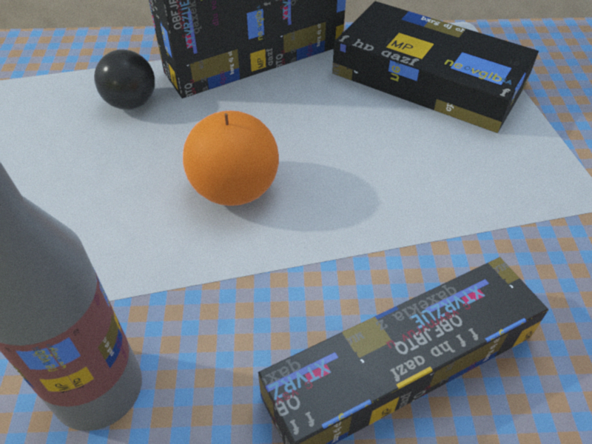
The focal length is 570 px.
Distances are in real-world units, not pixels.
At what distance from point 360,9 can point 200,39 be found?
0.508m

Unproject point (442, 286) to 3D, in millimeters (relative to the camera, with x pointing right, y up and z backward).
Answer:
(99, -44, -386)

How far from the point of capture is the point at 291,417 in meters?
0.329

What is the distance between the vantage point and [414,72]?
0.548 meters

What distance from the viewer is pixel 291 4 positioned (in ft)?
1.853

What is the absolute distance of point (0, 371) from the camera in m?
0.390

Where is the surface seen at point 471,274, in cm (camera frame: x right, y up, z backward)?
(12.1, -3.6, -39.2)

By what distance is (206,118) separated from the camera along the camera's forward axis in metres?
0.456

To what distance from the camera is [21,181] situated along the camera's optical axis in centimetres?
50.4

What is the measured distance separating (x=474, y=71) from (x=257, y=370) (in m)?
0.348

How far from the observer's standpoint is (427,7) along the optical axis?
0.970 metres

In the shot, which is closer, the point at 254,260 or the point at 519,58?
the point at 254,260

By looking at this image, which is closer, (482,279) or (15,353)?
(15,353)

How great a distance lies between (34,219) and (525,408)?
1.041 ft

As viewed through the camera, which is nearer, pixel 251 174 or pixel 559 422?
pixel 559 422

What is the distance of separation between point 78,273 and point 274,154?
0.218 m

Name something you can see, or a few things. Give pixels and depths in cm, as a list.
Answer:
- ball (124, 79): 52.5 cm
- box (434, 64): 54.8 cm

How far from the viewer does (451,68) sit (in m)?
0.544
